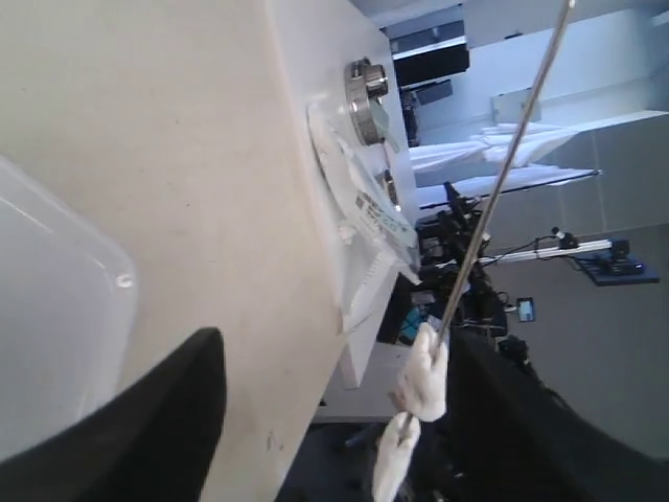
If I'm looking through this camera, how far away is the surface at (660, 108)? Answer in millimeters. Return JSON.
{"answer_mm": 5620}
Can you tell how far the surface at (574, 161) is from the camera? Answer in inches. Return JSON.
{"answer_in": 228.6}
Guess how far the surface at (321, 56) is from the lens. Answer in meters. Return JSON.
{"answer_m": 0.995}
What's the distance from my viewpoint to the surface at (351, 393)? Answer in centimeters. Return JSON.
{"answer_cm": 166.2}
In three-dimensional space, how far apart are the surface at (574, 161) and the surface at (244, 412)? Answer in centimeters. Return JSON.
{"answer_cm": 607.6}
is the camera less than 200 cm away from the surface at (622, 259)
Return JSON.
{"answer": true}
